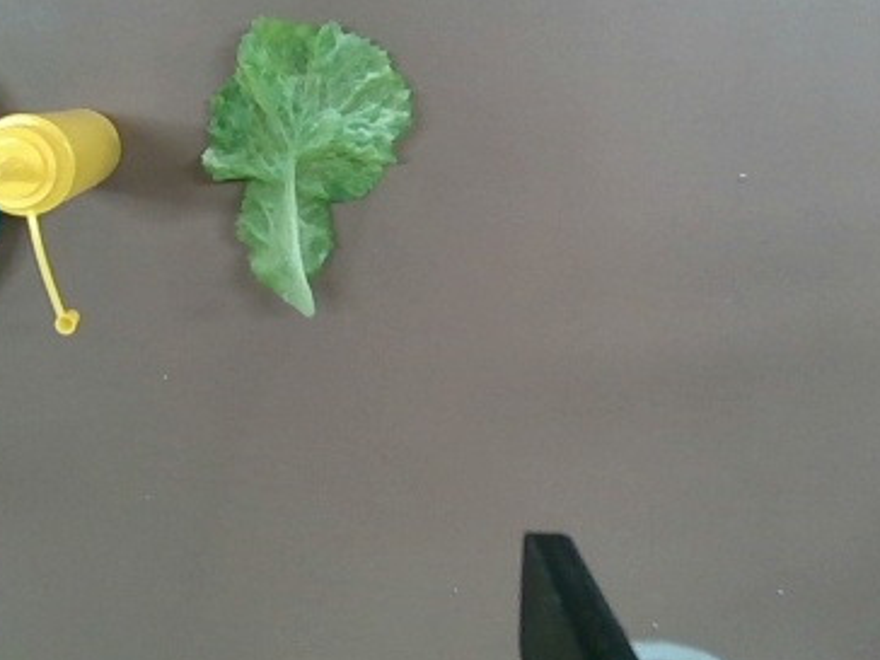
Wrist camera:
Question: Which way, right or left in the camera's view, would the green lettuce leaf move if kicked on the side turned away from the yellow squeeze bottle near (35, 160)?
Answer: left

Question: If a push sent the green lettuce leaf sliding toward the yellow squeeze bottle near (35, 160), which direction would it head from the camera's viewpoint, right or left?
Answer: left

